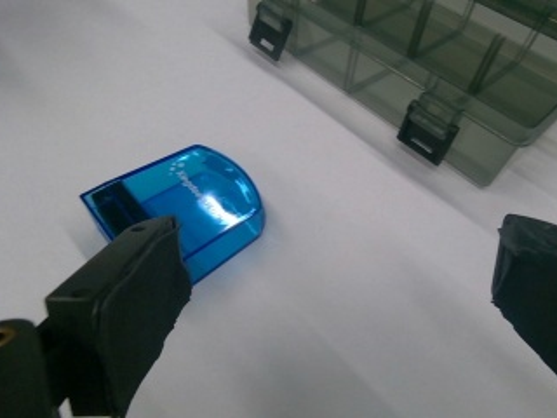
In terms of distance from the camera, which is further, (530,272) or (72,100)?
(72,100)

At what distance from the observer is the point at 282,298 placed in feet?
0.492

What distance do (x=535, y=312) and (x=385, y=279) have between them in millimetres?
82

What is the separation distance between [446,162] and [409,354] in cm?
10.6

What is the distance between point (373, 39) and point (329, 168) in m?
0.068

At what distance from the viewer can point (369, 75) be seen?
202 mm

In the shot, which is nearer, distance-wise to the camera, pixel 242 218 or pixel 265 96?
pixel 242 218

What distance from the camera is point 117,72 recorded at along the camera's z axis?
0.231m

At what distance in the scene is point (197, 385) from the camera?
0.429 ft

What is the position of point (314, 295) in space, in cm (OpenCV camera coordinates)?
(1.5, 3.4, 15.1)

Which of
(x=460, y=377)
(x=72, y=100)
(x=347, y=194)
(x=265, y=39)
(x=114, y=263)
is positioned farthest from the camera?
(x=265, y=39)

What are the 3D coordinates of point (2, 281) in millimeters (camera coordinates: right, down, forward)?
(-105, 28, 151)

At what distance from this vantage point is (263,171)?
18.9 centimetres

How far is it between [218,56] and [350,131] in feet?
0.336

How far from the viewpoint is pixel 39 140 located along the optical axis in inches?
7.72

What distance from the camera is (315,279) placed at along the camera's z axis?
6.10 inches

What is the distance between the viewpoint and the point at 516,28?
0.792 ft
